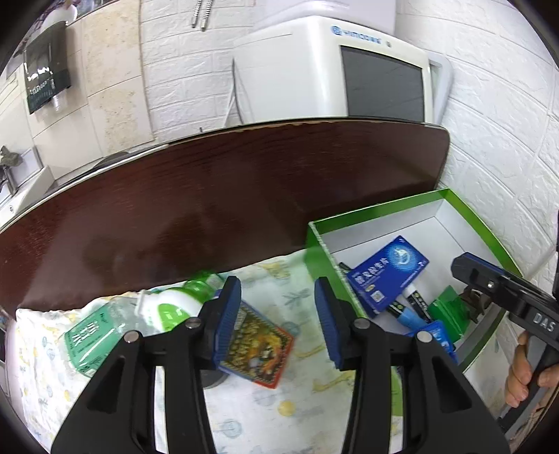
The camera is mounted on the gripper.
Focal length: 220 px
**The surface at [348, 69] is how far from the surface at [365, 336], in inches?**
I get 9.0 inches.

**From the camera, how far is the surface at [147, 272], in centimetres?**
About 18.3 centimetres.

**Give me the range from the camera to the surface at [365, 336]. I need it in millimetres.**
Around 67 millimetres.

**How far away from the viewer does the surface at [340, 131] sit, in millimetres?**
It's 159 millimetres away.

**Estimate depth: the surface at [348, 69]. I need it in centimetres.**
I'd say 16.6 centimetres.

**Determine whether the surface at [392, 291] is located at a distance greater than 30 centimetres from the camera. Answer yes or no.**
no

